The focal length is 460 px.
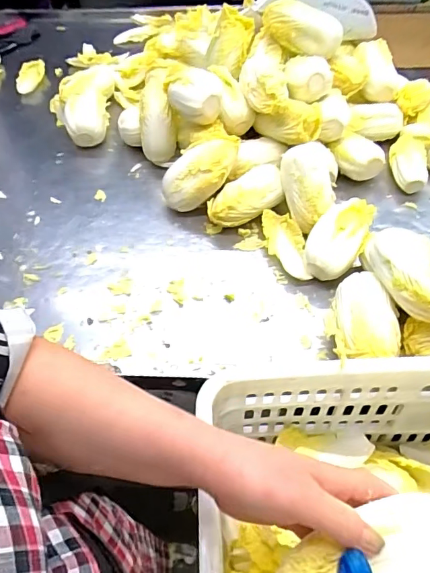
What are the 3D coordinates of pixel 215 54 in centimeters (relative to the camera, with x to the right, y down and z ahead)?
(0.0, -42.6, 83.3)

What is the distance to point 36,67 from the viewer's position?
100.8cm

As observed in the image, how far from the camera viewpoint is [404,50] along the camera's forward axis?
114.3 cm

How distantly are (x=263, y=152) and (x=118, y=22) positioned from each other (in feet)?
2.442

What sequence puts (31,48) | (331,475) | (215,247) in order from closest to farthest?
(331,475) → (215,247) → (31,48)

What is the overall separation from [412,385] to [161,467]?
1.027 feet

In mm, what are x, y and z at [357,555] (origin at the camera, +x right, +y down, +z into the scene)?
(88, 166, 283)

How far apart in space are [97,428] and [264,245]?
17.69 inches

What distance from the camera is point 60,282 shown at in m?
0.676

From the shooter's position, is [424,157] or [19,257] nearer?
[19,257]

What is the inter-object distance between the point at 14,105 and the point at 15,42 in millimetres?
225

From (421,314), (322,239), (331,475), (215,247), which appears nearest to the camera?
(331,475)

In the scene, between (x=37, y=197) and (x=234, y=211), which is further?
(x=37, y=197)

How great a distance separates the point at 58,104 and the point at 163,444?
83.9 centimetres

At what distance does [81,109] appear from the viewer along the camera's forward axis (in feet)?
2.774

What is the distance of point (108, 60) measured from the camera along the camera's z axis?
1036 mm

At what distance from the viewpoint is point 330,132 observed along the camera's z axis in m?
0.773

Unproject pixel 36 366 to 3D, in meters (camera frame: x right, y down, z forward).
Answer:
(-0.136, 0.061, 0.347)

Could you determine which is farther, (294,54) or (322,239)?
(294,54)

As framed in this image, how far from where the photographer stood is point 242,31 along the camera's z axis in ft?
2.723

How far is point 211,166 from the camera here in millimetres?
700

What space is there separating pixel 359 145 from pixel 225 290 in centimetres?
38.9

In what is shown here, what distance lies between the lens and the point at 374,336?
1.756 ft
